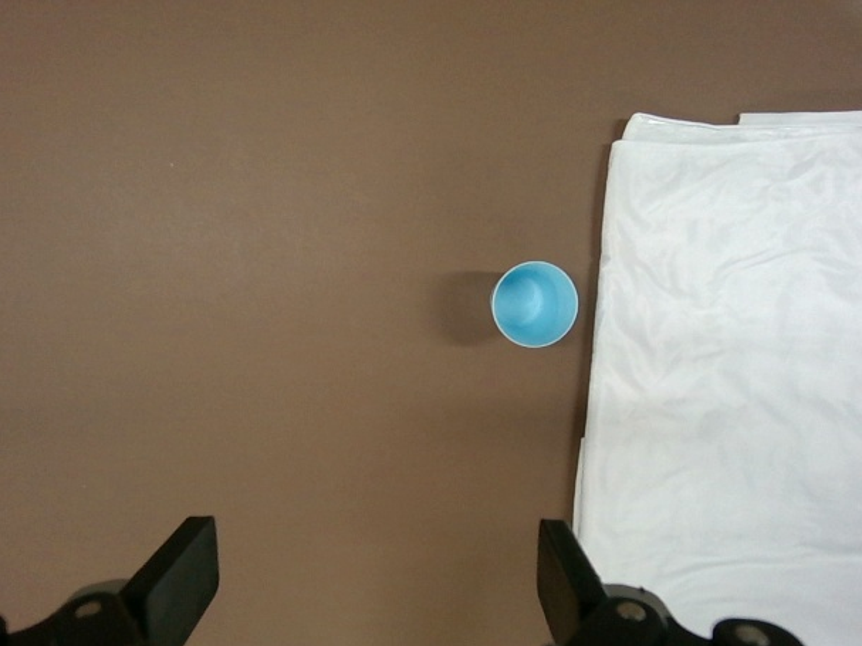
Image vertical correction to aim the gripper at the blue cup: up
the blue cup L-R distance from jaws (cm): right: 13.5
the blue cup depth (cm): 55.6
